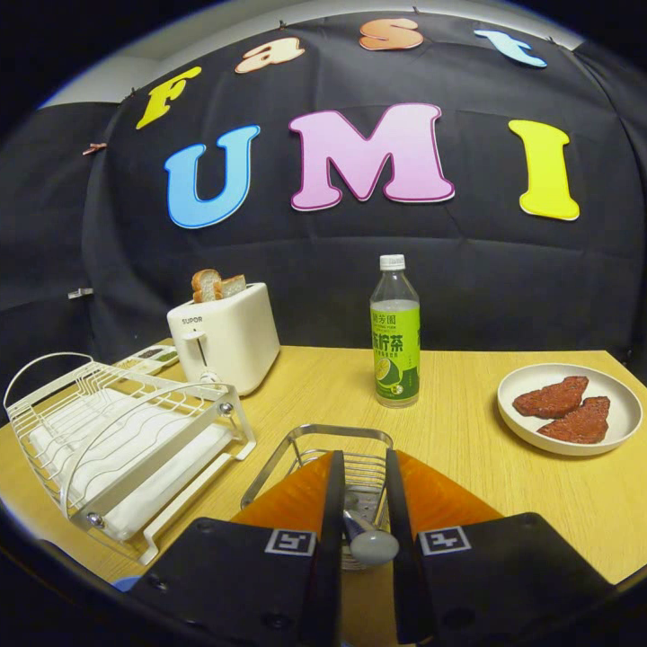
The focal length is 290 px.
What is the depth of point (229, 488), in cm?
23.3
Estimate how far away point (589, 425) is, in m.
0.248
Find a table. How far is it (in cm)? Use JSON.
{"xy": [553, 494], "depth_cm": 18.9}
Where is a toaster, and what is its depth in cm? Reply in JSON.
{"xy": [226, 340], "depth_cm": 36.8}
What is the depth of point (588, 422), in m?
0.253
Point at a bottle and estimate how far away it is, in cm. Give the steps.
Position in the image: (394, 331)
Opposite edges: (371, 331), (420, 331)
Size in pixels = 420 - 371 = 49 px
True size: about 5.7 cm
Distance from the camera = focal length * true size / size in pixels = 290 * 5.7 / 49 = 33.7 cm
